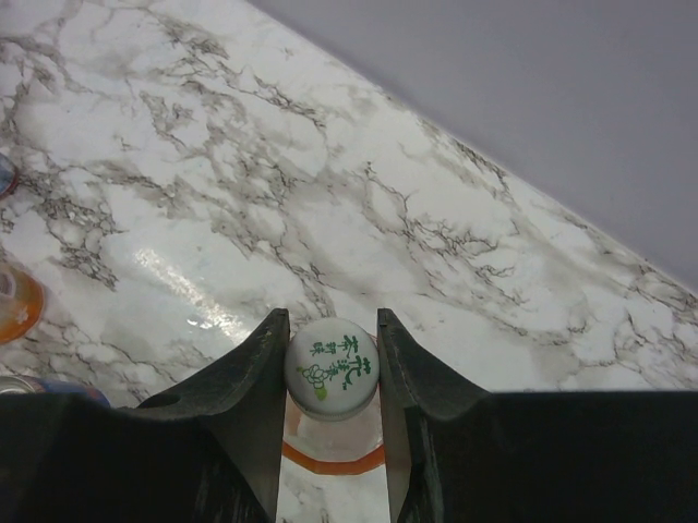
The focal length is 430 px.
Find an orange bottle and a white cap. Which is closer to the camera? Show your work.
Orange bottle: at (20, 291), depth: about 33.8 cm
White cap: at (331, 367), depth: about 12.5 cm
Comparison: 12.5 < 33.8
Closer: white cap
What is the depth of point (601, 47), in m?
0.28
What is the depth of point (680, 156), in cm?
30.8
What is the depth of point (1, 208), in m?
0.41
